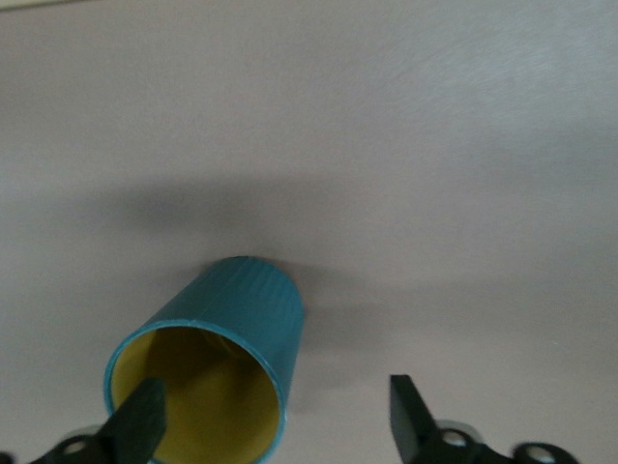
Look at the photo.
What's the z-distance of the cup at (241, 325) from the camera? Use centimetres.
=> It's 16.2 cm away.
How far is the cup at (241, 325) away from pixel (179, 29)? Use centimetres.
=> Around 16.2 cm, point to point.
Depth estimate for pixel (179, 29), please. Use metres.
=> The camera is 0.215 m from pixel (179, 29).
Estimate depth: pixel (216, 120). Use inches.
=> About 8.8 in from the camera.
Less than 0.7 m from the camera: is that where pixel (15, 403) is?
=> Yes
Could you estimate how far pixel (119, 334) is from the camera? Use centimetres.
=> Looks like 26.6 cm.
